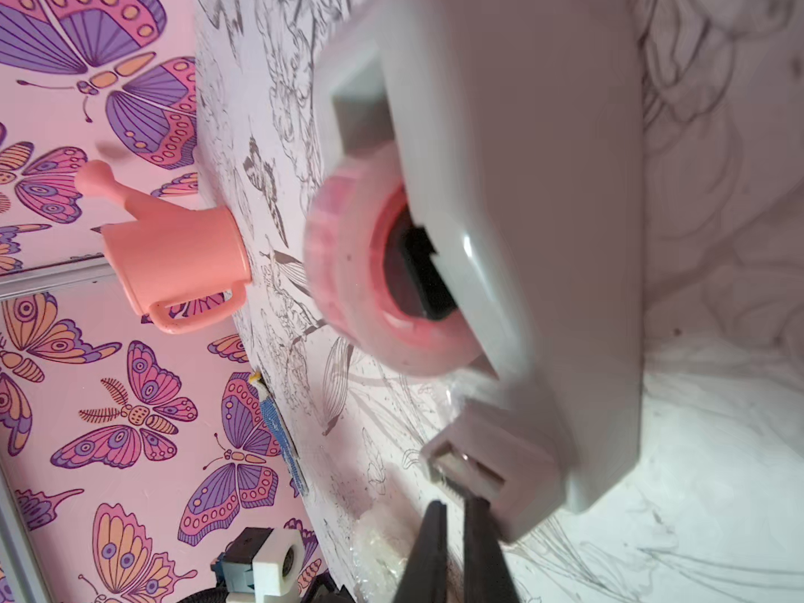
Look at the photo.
The gap between the jaw tips and the tape roll @ 360,201 is about 7.6 cm.
